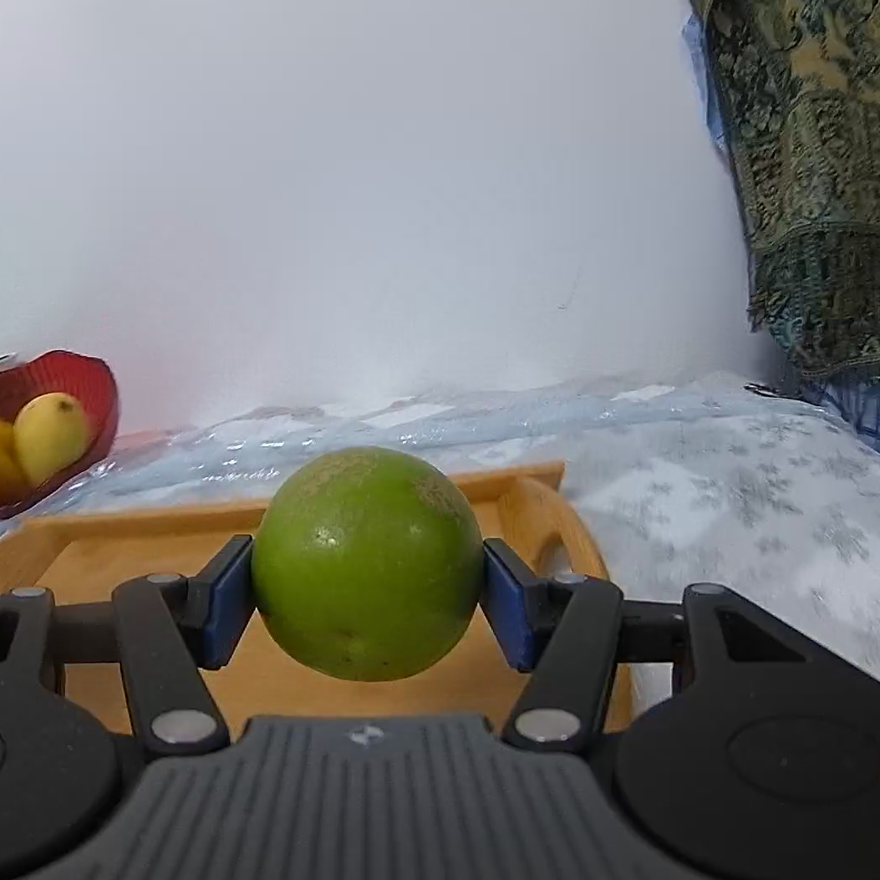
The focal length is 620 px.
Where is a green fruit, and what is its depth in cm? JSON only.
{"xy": [368, 545], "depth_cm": 11.4}
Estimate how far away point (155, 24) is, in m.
0.618
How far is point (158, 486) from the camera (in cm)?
49.7
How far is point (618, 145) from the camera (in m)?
0.604
